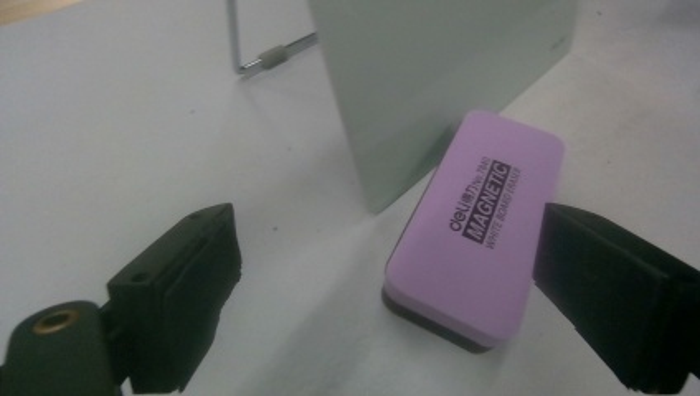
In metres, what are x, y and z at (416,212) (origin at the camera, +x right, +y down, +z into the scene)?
(0.028, 0.006, 0.152)

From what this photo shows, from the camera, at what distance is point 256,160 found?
0.200 meters

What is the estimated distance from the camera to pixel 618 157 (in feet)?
0.679

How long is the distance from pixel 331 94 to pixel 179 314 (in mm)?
193

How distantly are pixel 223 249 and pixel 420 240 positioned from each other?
0.083 m

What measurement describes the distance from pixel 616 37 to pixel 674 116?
0.303 ft

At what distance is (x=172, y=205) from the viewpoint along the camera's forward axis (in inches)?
7.18

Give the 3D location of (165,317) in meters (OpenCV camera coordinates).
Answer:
(-0.031, 0.020, 0.060)

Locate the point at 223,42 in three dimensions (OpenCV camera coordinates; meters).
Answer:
(-0.094, -0.117, 0.266)

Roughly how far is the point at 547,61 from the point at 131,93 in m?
0.281

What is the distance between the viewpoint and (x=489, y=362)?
0.141 meters

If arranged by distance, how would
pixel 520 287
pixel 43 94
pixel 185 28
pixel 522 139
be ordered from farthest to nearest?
1. pixel 185 28
2. pixel 43 94
3. pixel 522 139
4. pixel 520 287

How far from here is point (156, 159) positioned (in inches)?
7.86

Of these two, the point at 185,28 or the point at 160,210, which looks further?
the point at 185,28

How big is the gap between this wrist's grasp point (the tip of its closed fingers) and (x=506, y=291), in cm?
5.7

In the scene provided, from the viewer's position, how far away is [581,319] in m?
0.078

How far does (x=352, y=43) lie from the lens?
0.131 meters

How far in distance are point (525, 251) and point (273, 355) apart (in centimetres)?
10.8

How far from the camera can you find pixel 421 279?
13.3 cm

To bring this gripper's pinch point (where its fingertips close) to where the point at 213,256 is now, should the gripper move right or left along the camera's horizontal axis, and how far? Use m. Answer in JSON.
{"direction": "left", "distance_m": 0.039}

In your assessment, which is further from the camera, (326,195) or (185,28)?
(185,28)

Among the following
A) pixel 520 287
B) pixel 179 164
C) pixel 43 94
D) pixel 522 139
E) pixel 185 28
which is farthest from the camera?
pixel 185 28

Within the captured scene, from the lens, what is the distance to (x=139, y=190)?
0.187 m

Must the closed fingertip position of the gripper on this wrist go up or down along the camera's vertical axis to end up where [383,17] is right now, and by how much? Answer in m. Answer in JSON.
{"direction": "up", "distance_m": 0.077}

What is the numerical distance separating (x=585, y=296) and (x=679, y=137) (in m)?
0.214

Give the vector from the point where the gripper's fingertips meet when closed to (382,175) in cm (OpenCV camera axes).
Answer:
(0.6, -1.8, 5.7)

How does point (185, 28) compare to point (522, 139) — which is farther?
point (185, 28)
